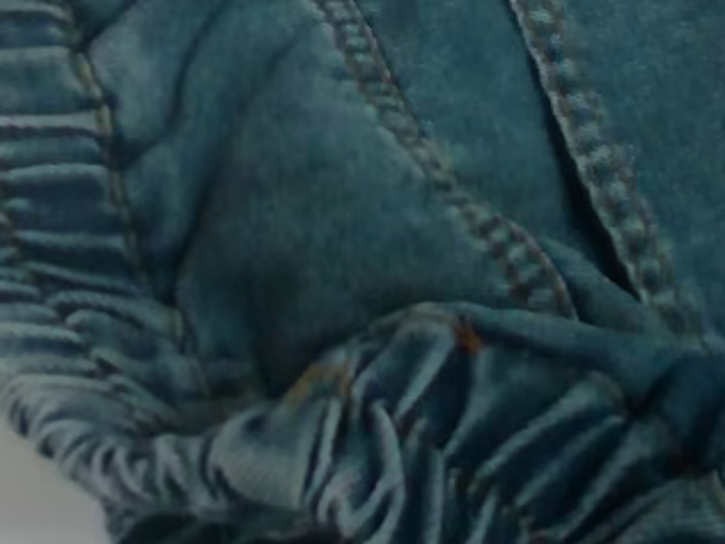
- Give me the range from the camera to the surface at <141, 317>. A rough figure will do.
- 251 mm
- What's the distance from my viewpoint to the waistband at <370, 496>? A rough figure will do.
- 214 mm
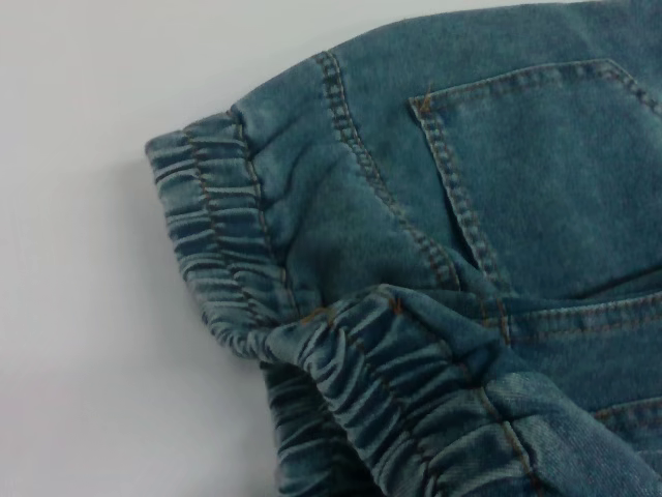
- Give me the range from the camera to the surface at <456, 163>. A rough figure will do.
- 295 mm
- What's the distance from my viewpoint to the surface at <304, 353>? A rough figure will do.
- 220 mm
